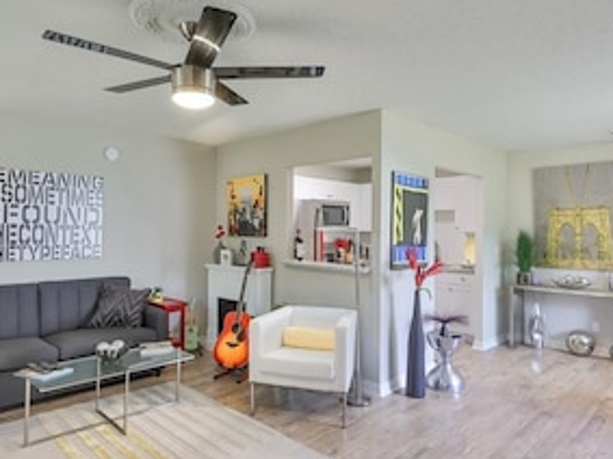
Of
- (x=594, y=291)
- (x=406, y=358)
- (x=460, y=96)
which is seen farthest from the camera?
(x=594, y=291)

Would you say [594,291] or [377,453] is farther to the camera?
[594,291]

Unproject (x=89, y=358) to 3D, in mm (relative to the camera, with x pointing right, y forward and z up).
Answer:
(-1678, 3589, -987)

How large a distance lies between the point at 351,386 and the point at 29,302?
115 inches

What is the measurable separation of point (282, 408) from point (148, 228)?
259 centimetres

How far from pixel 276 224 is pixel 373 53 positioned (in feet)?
8.34

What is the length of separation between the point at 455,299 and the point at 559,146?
2.18m

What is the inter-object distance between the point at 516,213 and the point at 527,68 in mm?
3348

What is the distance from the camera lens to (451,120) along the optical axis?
4.29 metres

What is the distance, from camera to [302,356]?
11.7 ft

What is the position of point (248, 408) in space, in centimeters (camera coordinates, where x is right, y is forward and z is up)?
(-46, 360, -137)

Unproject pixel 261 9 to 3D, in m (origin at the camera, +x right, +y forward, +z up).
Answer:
(-0.22, 2.16, 1.03)

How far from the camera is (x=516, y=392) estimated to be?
4061 millimetres

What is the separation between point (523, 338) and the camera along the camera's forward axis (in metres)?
5.77

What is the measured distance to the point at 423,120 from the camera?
4.32m

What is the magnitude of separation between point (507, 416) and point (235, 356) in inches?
89.0

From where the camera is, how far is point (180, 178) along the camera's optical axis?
5.41 metres

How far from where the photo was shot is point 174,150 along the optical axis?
5338mm

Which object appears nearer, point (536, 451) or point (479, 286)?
point (536, 451)

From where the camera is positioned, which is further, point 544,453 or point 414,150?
point 414,150

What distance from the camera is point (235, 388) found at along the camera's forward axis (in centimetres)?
407

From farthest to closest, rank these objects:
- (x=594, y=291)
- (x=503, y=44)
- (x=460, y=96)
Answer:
(x=594, y=291)
(x=460, y=96)
(x=503, y=44)

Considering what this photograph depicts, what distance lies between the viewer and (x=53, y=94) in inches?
142
